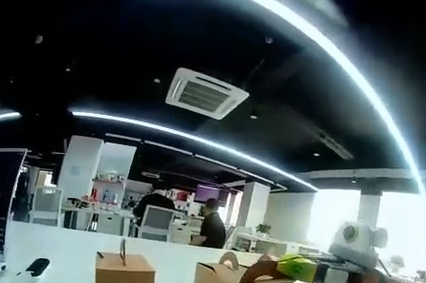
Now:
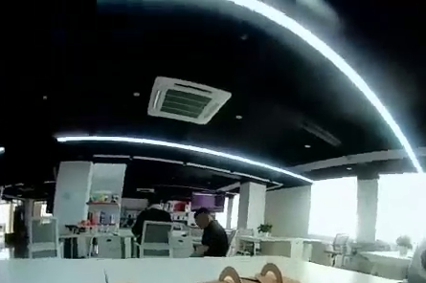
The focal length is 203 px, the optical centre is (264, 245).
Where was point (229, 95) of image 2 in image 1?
[246, 94]
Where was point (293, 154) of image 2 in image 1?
[301, 160]
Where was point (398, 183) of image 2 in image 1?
[400, 202]
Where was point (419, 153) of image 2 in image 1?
[425, 176]
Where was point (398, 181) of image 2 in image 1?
[401, 200]
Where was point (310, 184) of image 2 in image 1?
[314, 191]
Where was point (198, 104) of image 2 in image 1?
[216, 99]
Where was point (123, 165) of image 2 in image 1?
[133, 148]
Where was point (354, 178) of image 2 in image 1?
[358, 191]
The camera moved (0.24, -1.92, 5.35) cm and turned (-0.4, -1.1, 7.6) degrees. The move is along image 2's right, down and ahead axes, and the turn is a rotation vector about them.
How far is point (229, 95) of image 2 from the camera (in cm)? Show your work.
Same point in image 1: (246, 94)
Lens distortion: too large to triangulate
Depth ≈ 182.0 cm
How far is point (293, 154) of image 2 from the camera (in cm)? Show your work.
Same point in image 1: (301, 160)
Lens distortion: too large to triangulate
Depth ≈ 401.2 cm
